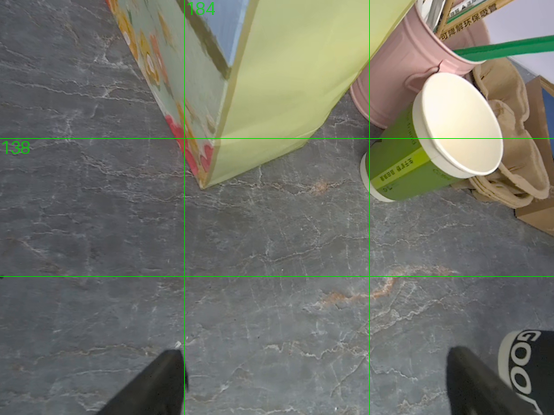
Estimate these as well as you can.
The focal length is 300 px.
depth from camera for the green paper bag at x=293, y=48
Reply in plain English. It's roughly 139 millimetres from the lens.
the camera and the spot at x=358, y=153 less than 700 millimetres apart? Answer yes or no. yes
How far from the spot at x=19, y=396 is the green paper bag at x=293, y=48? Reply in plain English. 240 millimetres
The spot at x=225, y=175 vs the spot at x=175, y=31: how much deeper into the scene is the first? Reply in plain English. 94 millimetres farther.
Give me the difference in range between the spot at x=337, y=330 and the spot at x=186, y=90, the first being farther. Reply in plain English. It's 79 millimetres deeper.
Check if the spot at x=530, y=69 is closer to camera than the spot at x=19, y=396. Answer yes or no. no
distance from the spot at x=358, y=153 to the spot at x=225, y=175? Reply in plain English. Looks like 156 millimetres.
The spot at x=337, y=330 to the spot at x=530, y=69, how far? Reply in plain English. Close to 661 millimetres.
